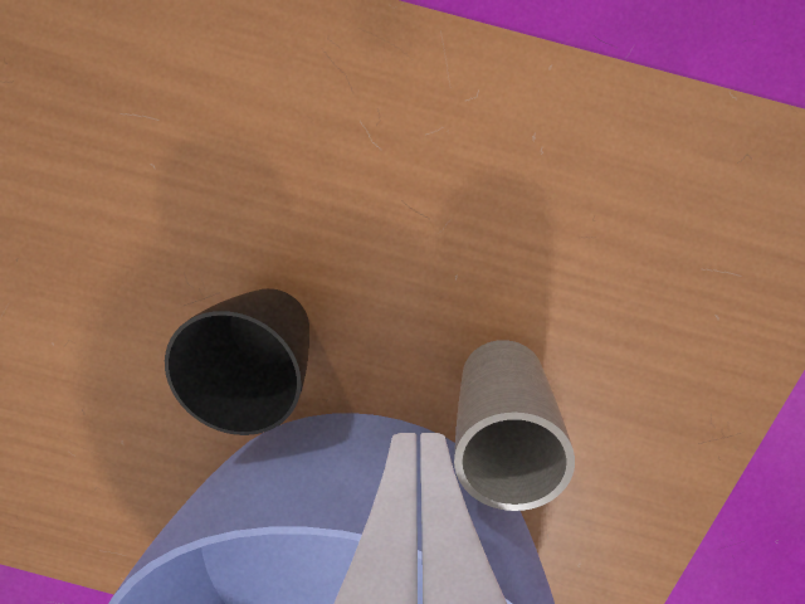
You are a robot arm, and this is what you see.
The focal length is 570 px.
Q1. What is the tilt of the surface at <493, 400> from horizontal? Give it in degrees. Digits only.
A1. 89

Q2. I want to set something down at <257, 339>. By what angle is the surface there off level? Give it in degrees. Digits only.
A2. 0

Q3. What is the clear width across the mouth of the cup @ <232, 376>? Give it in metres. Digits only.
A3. 0.047

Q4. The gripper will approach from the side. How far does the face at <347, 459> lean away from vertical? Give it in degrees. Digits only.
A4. 6

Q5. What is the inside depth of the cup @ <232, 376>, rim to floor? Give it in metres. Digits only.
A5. 0.040

